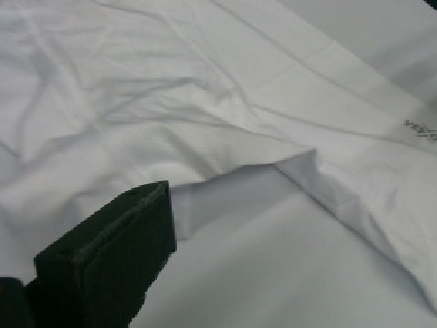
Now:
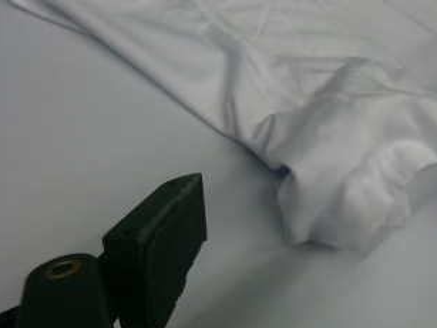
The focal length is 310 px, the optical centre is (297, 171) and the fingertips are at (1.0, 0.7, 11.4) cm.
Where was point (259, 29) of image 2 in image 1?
[93, 51]
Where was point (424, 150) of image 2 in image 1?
[185, 171]
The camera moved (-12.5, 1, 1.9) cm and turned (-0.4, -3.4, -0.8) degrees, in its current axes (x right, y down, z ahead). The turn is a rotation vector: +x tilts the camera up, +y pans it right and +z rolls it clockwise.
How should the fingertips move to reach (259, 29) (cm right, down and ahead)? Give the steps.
Same point in image 1: (93, 51)
Lens distortion: small
Corrected for the turn = (93, 51) rotated by (0.4, 3.4, 0.8) degrees = (120, 50)
Parallax in x = 120 - 259 = -139 px
Pixels from centre = 120 - 297 = -177 px
Depth = (focal length * move right - pixels from centre * move ahead) / parallax = (310 * (-12.5) - (-177) * 1.9) / (-139) = (-3875 - (-336.3)) / (-139) = -3538.7 / (-139) = 25.5 cm
Right of the camera = (x - centre x) * depth / focal length = (259 - 297) * 25.5 / 310 = -3.1 cm
Down from the camera = (y - centre y) * depth / focal length = (29 - 171) * 25.5 / 310 = -11.7 cm
From the fingertips = (right, down, depth) - fingertips = (-3.1, -11.7, 25.5) - (1.0, 0.7, 11.4) = (-4.1, -12.4, 14.1) cm
Between the fingers? no
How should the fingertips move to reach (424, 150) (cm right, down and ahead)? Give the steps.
Same point in image 1: (185, 171)
Lens distortion: small
Corrected for the turn = (185, 171) rotated by (0.4, 3.4, 0.8) degrees = (205, 167)
Parallax in x = 205 - 424 = -219 px
Pixels from centre = 205 - 297 = -92 px
Depth = (focal length * move right - pixels from centre * move ahead) / parallax = (310 * (-12.5) - (-92) * 1.9) / (-219) = (-3875 - (-174.8)) / (-219) = -3700.2 / (-219) = 16.9 cm
Right of the camera = (x - centre x) * depth / focal length = (424 - 297) * 16.9 / 310 = 6.9 cm
Down from the camera = (y - centre y) * depth / focal length = (150 - 171) * 16.9 / 310 = -1.1 cm
From the fingertips = (right, down, depth) - fingertips = (6.9, -1.1, 16.9) - (1.0, 0.7, 11.4) = (5.9, -1.8, 5.5) cm
Between the fingers? no
